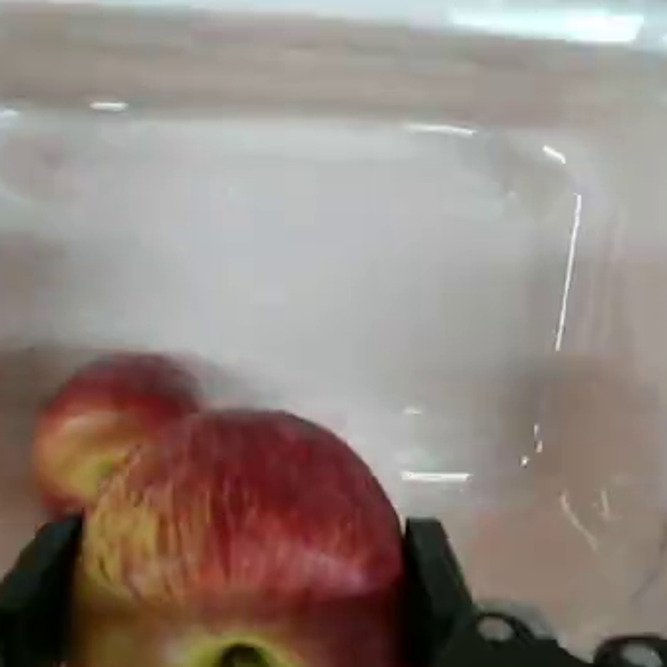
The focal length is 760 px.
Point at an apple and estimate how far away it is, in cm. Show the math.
Position in the image: (238, 589)
Endpoints: (77, 583), (400, 583)
Span in the image = 400 - 77 = 323 px
Actual span ≈ 5.4 cm
Depth = focal length × actual span / span in the image = 760 × 5.4 / 323 = 12.7 cm
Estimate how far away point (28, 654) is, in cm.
11.4
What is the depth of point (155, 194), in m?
0.34
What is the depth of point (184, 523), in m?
0.12
